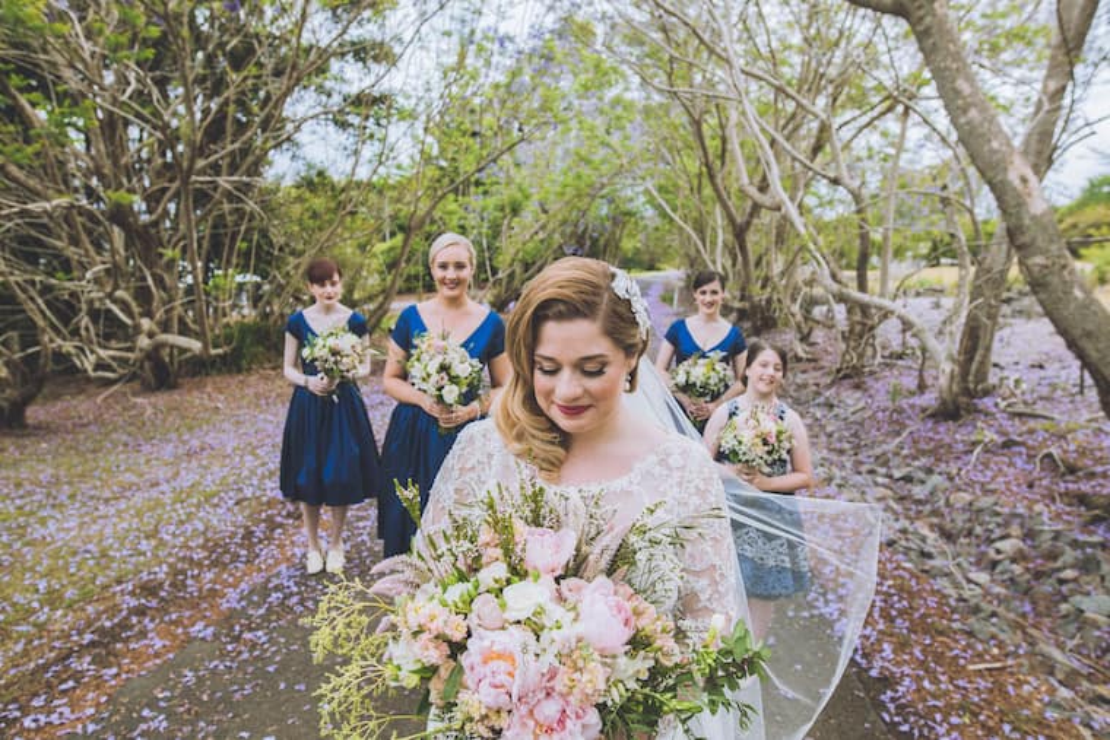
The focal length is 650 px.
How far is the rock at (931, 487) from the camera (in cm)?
722.5
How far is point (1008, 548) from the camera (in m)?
5.621
